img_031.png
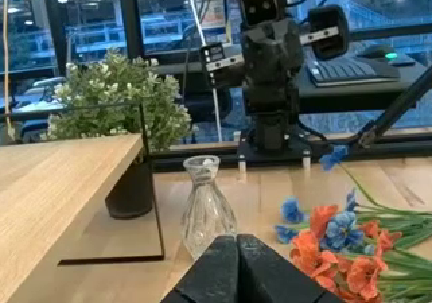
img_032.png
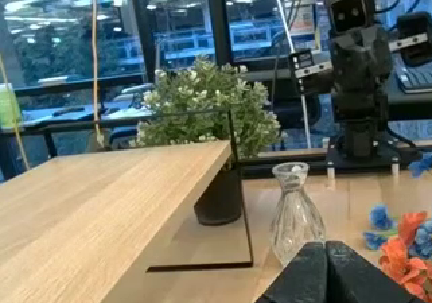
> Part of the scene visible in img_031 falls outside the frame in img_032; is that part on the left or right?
right
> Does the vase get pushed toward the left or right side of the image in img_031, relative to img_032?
left
